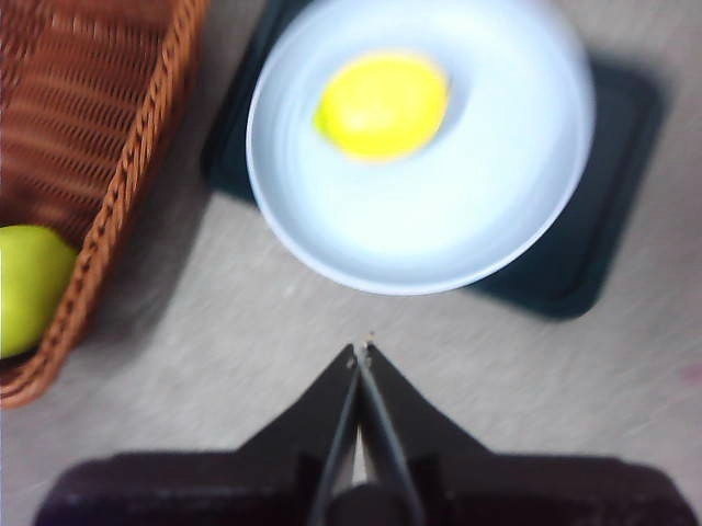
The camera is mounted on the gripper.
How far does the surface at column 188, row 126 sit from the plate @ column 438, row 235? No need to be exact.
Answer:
Around 19 cm
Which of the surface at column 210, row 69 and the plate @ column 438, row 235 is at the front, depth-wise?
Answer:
The plate @ column 438, row 235
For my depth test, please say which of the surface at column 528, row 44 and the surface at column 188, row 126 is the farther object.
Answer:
The surface at column 188, row 126
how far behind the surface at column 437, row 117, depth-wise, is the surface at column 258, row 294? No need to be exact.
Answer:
Around 5 cm
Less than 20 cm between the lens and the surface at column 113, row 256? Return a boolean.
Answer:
False
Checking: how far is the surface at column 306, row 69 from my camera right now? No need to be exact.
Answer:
Around 31 cm
